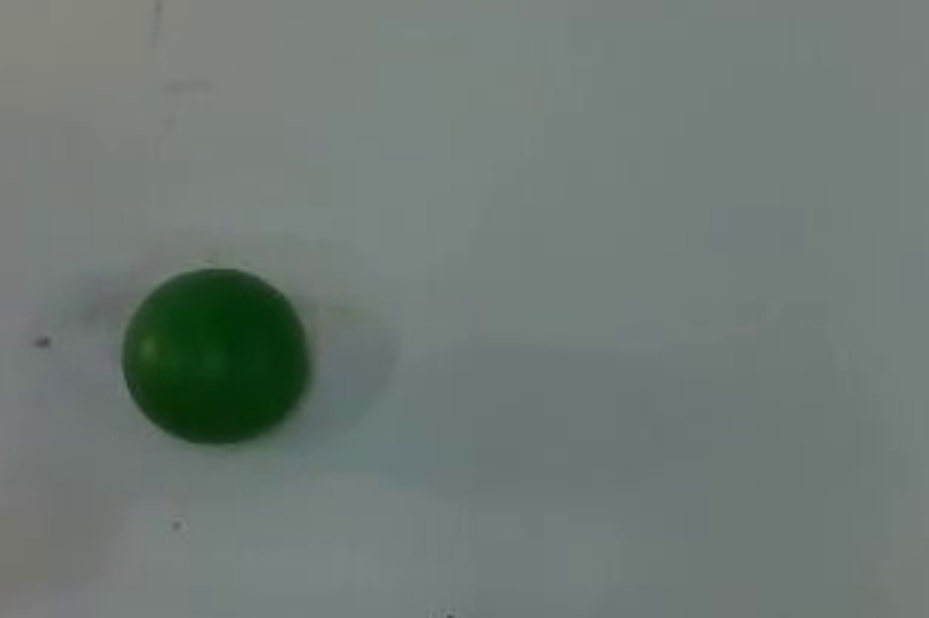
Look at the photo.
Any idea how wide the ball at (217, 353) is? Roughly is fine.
Looks like 0.05 meters.

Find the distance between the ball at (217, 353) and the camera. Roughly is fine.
Roughly 0.43 meters.

